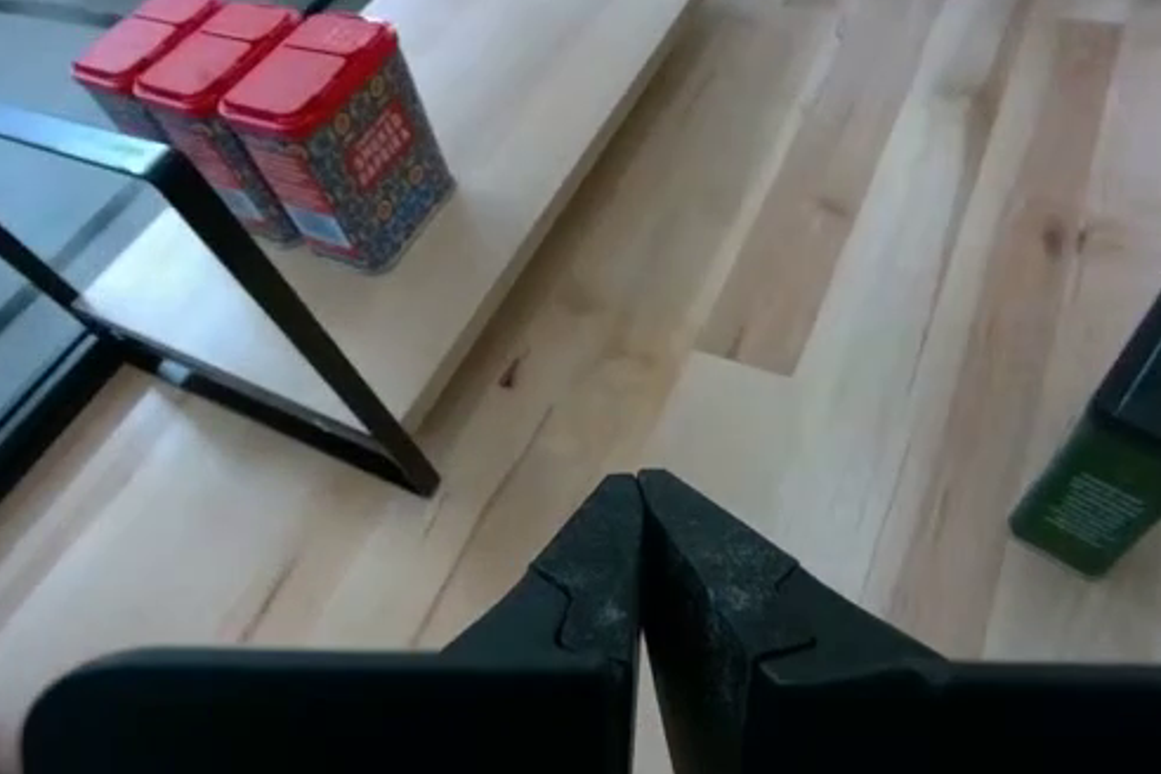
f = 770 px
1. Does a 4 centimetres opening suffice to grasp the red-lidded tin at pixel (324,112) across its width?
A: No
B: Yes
A: No
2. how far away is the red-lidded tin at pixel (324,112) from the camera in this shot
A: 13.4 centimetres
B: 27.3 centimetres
B: 27.3 centimetres
